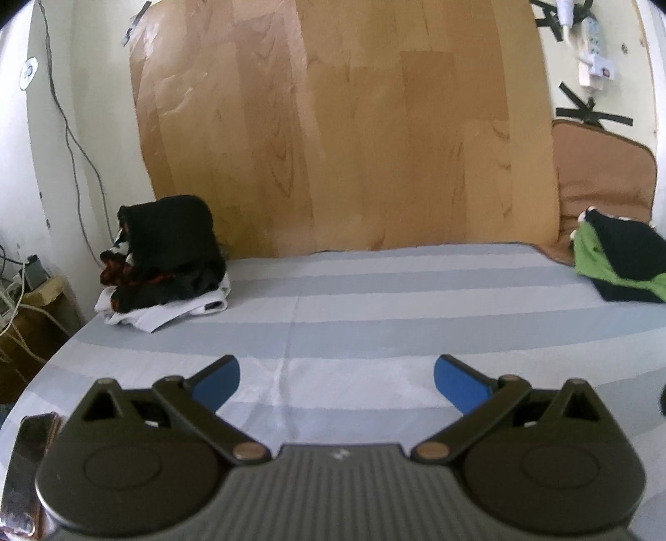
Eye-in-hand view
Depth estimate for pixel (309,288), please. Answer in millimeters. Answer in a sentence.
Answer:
Along the camera's viewing axis, pixel (309,288) is 427 mm out.
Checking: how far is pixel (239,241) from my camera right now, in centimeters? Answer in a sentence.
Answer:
The camera sees pixel (239,241) at a depth of 57.2 cm.
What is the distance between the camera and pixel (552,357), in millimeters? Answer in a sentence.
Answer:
In camera coordinates, pixel (552,357) has a depth of 240 mm.
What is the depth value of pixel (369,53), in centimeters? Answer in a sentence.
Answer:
Seen from the camera, pixel (369,53) lies at a depth of 39.0 cm.
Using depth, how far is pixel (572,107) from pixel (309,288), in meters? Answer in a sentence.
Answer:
A string stretched from pixel (572,107) to pixel (309,288) would measure 0.583 m.
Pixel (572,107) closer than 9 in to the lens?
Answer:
No.
